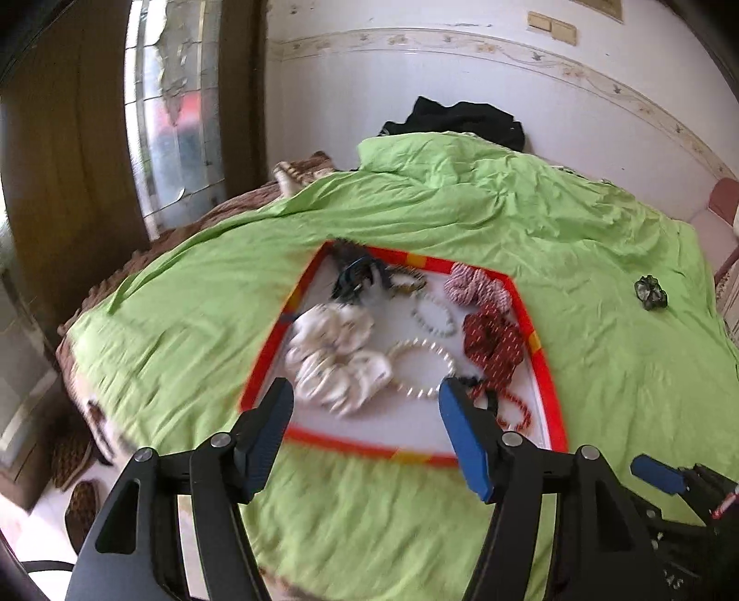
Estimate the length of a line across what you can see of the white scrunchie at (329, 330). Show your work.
Physical span ≈ 8.5 cm
Edges: (320, 304), (351, 412)
Span in the image = sqrt((351 - 320)^2 + (412 - 304)^2) = 112 px
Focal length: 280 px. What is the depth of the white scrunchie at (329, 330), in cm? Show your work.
Depth = focal length * physical span / span in the image = 280 * 8.5 / 112 = 21.2 cm
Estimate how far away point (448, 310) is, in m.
0.319
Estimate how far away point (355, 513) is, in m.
0.154
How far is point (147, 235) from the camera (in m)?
0.662
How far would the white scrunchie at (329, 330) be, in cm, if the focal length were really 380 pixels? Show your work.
Depth = focal length * physical span / span in the image = 380 * 8.5 / 112 = 28.8 cm
